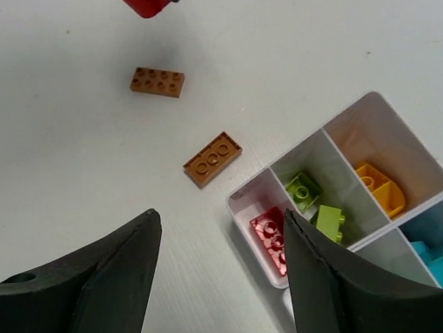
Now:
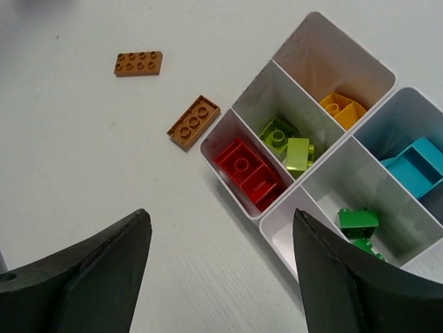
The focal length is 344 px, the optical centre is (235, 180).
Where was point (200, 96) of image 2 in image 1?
[223, 133]
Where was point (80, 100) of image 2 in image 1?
[87, 109]
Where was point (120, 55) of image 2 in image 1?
[139, 69]
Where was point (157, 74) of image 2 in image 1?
[176, 96]
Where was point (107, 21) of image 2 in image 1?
[126, 26]
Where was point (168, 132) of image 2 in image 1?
[184, 165]
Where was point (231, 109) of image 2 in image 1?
[269, 168]
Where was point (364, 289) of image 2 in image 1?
on the gripper
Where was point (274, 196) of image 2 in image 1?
hidden
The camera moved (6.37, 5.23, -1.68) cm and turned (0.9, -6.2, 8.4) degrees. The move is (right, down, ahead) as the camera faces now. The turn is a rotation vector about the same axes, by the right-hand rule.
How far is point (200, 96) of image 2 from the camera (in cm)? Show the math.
In image 1: (223, 133)
Lens distortion: small
Without the rotation = (223, 133) rotated by (-0.9, 6.2, -8.4) degrees = (254, 138)
Disparity in x = 254 − 200 = 54 px
Pixels from centre = 254 − 235 = 19 px
Depth = (focal length × move right − pixels from centre × move ahead) / disparity = (344 × 6.37 − 19 × (-1.68)) / 54 = (2191.28 − (-31.92)) / 54 = 2223.2 / 54 = 41.2 cm
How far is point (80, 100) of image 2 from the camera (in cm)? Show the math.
In image 1: (87, 109)
Lens distortion: small
Without the rotation = (87, 109) rotated by (-0.9, 6.2, -8.4) degrees = (122, 136)
Disparity in x = 122 − 80 = 42 px
Pixels from centre = 122 − 235 = -113 px
Depth = (focal length × move right − pixels from centre × move ahead) / disparity = (344 × 6.37 − (-113) × (-1.68)) / 42 = (2191.28 − 189.84) / 42 = 2001.44 / 42 = 47.7 cm
